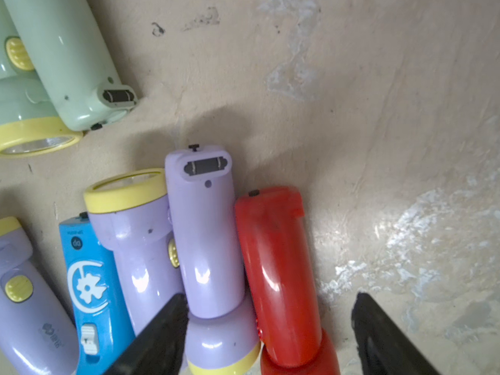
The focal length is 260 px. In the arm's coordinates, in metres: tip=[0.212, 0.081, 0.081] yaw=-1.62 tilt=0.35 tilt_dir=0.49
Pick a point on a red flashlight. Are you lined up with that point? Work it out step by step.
Red flashlight: at (277, 269)
Going straight down, the gripper lands at: (285, 265)
Error right in the picture ≈ -0.004 m
Error up in the picture ≈ -0.002 m
Picture right, in the arm's axes = (cos(yaw), sin(yaw)) = (cos(-1.62), sin(-1.62)) = (-0.049, -0.999)
Picture up, in the arm's axes = (-sin(yaw), cos(yaw)) = (0.999, -0.049)
Move = error right × picture right + error up × picture up = -0.004 × (-0.049, -0.999) + (-0.002) × (0.999, -0.049) = (-0.002, 0.004) m
Target = tip + move = (0.212, 0.081) + (-0.002, 0.004) = (0.210, 0.085) m
Distance to move = √((-0.002)² + 0.004²) = 0.004 m
Lined up (within 0.02 m)? 0.004 < 0.02, so yes
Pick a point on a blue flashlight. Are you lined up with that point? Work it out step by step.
Blue flashlight: at (89, 288)
Going straight down, the gripper lands at: (285, 265)
Error right in the picture ≈ -0.126 m
Error up in the picture ≈ -0.032 m
Picture right, in the arm's axes = (cos(yaw), sin(yaw)) = (cos(-1.62), sin(-1.62)) = (-0.049, -0.999)
Picture up, in the arm's axes = (-sin(yaw), cos(yaw)) = (0.999, -0.049)
Move = error right × picture right + error up × picture up = -0.126 × (-0.049, -0.999) + (-0.032) × (0.999, -0.049) = (-0.026, 0.127) m
Target = tip + move = (0.212, 0.081) + (-0.026, 0.127) = (0.186, 0.208) m
Distance to move = √((-0.026)² + 0.127²) = 0.130 m
Lined up (within 0.02 m)? 0.130 ≥ 0.02, so no
